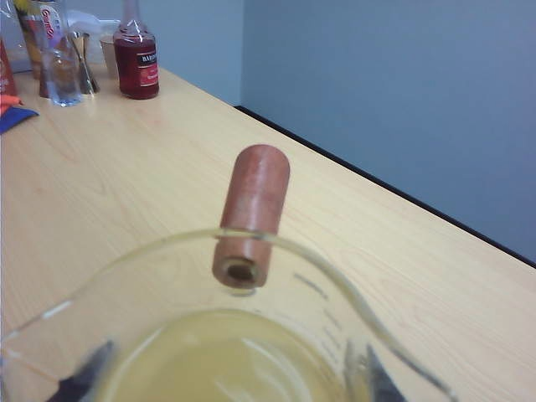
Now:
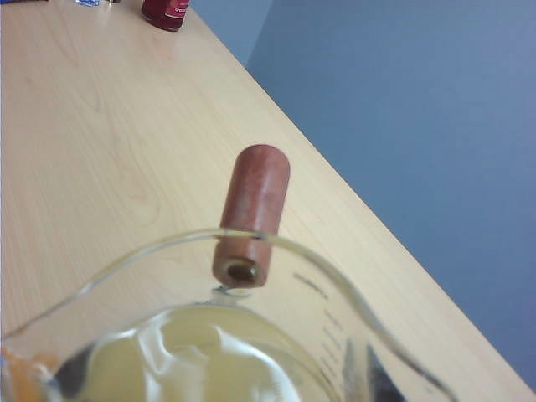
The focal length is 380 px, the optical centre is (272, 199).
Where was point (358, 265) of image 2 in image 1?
[388, 248]
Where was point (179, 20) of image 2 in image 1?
[155, 85]
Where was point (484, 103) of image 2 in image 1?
[477, 40]
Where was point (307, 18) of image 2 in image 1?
[279, 31]
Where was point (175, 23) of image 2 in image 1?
[153, 89]
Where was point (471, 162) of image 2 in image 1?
[488, 102]
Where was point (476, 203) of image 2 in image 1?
[510, 139]
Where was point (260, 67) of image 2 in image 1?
[254, 92]
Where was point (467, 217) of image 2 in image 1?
[507, 156]
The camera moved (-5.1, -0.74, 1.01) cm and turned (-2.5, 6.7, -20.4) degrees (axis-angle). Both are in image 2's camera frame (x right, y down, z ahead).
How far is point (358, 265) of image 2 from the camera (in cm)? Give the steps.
Same point in image 1: (388, 248)
Lens distortion: small
With the camera's turn undone = (388, 248) rotated by (2.5, -6.7, 20.4) degrees = (321, 259)
Shift in x = 321 - 358 = -37 px
Pixels from centre = 321 - 272 = 49 px
Depth = (focal length * move right - pixels from centre * move ahead) / shift = (380 * (-5.1) - 49 * 1.01) / (-37) = (-1938 - 49.49) / (-37) = -1987.49 / (-37) = 53.7 cm
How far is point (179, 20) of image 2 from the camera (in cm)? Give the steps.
Same point in image 1: (155, 85)
Lens distortion: small
With the camera's turn undone = (155, 85) rotated by (2.5, -6.7, 20.4) degrees = (157, 19)
Shift in x = 157 - 179 = -22 px
Pixels from centre = 157 - 272 = -115 px
Depth = (focal length * move right - pixels from centre * move ahead) / shift = (380 * (-5.1) - (-115) * 1.01) / (-22) = (-1938 - (-116.15)) / (-22) = -1821.85 / (-22) = 82.8 cm
